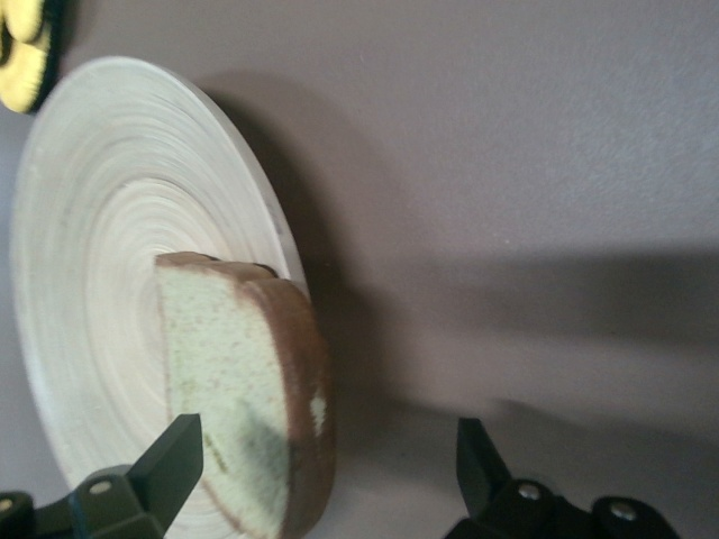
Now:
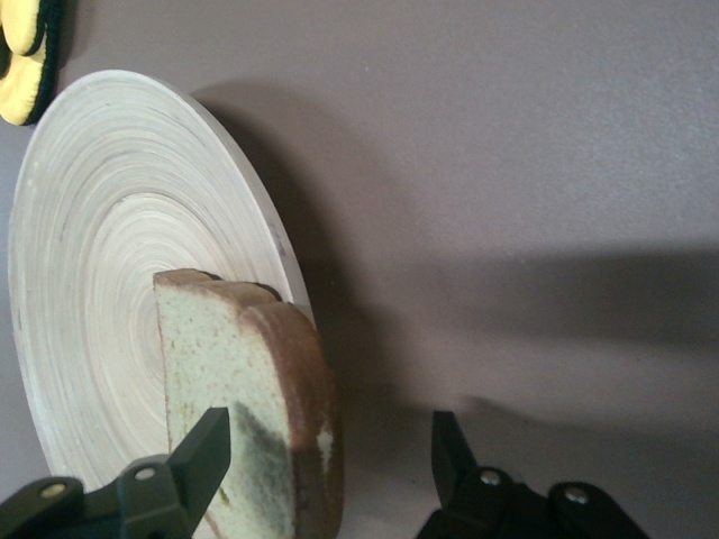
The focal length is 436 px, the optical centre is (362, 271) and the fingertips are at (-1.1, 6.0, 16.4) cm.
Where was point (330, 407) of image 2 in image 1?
[323, 374]
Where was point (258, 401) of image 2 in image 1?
[255, 370]
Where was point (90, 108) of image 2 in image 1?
[93, 94]
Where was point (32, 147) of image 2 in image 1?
[35, 133]
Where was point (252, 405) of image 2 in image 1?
[249, 375]
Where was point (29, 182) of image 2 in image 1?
[33, 168]
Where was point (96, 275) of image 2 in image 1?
[98, 259]
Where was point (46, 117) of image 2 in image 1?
[50, 103]
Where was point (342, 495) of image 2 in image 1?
[334, 459]
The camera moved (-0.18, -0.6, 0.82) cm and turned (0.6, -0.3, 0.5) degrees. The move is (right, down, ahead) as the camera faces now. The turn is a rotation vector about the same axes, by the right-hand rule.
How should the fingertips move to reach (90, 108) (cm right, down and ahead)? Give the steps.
In image 1: (93, 94)
Lens distortion: small
Corrected for the turn = (93, 94) rotated by (-0.6, 0.3, -0.5) degrees = (96, 102)
Parallax in x = 96 - 90 = 6 px, too small to triangulate
Depth ~ 23.2 cm
Right of the camera ~ -14.7 cm
Down from the camera ~ -8.8 cm
From the fingertips = (right, down, depth) - fingertips = (-14.7, -8.8, 23.2) - (-1.1, 6.0, 16.4) = (-13.6, -14.8, 6.8) cm
Between the fingers? no
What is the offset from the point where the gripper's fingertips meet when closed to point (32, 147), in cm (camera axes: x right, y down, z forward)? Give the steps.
In image 1: (35, 133)
Lens distortion: small
Corrected for the turn = (35, 133) rotated by (-0.6, 0.3, -0.5) degrees = (38, 141)
Parallax in x = 38 - 32 = 6 px, too small to triangulate
Depth ~ 26.4 cm
Right of the camera ~ -20.3 cm
Down from the camera ~ -7.6 cm
From the fingertips = (right, down, depth) - fingertips = (-20.3, -7.6, 26.4) - (-1.1, 6.0, 16.4) = (-19.2, -13.6, 10.0) cm
Between the fingers? no
